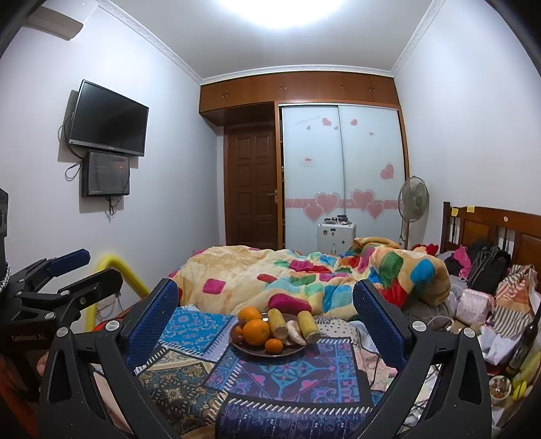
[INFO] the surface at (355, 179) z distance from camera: 2.1 m.
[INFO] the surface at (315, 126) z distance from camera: 2.2 m.
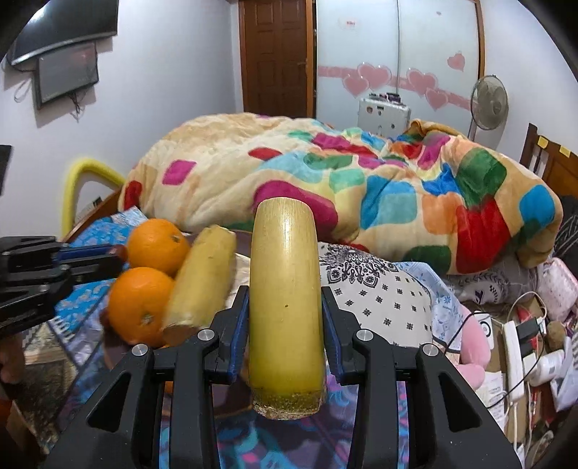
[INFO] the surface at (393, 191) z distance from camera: 0.4 m.
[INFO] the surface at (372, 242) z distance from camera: 0.4 m.
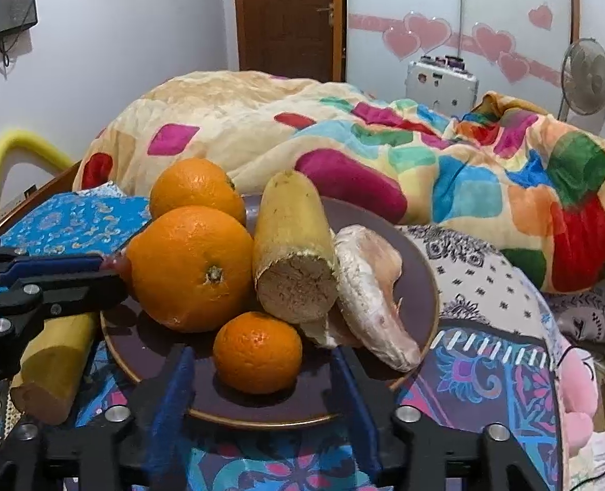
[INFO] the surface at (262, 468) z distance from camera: 0.1 m.
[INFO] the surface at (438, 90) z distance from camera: 1.4 m.
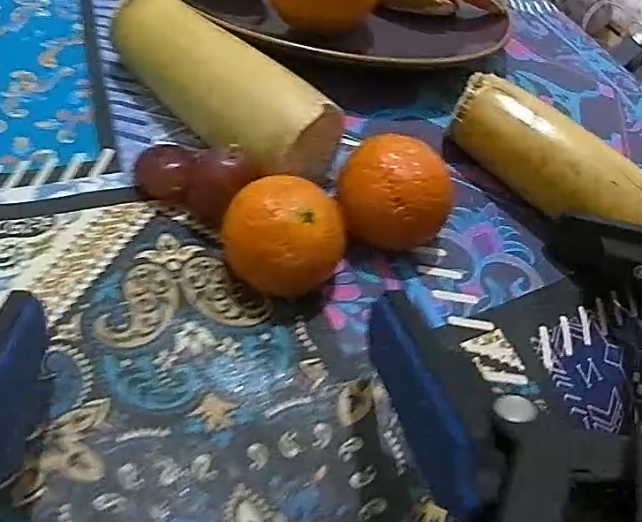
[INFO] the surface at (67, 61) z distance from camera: 0.2 m.
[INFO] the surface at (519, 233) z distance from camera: 0.2 m.
